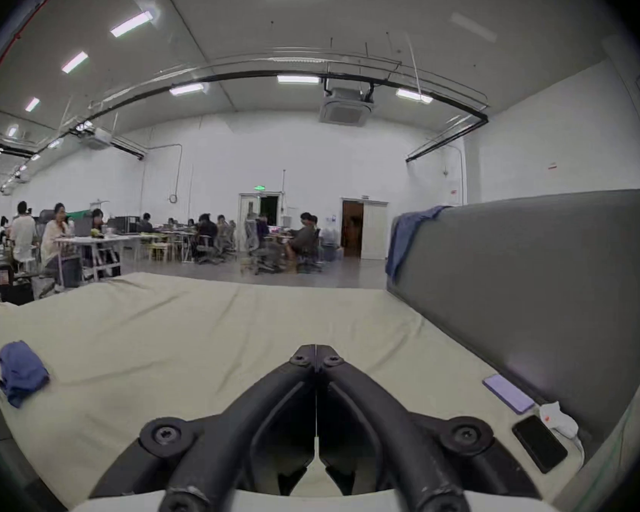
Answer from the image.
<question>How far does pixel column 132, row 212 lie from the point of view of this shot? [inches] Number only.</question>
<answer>258</answer>
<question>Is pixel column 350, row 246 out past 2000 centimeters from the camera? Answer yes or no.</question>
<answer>No</answer>
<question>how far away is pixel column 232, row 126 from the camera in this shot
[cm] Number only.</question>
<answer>646</answer>
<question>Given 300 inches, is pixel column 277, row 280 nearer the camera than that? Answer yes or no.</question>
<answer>Yes</answer>
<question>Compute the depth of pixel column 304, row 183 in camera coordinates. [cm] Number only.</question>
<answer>708</answer>
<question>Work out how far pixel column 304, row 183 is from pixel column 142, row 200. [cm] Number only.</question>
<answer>663</answer>
